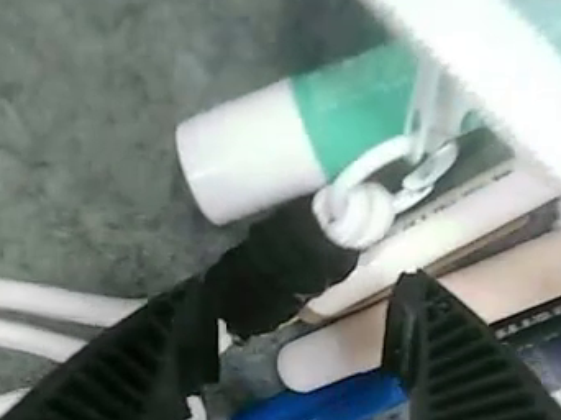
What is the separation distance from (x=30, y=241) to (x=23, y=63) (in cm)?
3.6

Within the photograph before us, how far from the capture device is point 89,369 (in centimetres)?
10.6

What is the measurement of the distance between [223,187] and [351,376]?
55mm

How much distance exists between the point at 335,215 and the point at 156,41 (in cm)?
4.3

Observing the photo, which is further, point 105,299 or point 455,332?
point 105,299

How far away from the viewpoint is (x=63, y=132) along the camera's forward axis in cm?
13.4

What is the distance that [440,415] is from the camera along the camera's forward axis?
97 mm

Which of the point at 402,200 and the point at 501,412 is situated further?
the point at 402,200

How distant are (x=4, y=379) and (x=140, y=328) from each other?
0.062 metres

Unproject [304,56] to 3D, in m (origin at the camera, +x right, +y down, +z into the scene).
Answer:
(0.004, -0.026, 0.127)

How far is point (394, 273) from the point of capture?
0.479ft

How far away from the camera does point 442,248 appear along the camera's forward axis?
0.144 meters

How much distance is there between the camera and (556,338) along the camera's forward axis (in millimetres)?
153

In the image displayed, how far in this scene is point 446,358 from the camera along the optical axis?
0.352ft

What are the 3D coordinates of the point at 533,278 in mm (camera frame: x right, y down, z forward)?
(49, 13, 146)

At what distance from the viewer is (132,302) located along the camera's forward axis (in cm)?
15.0

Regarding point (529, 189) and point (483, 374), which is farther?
point (529, 189)

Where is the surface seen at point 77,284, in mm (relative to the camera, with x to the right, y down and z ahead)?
(-41, 15, 149)

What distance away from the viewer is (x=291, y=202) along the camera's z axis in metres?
0.134
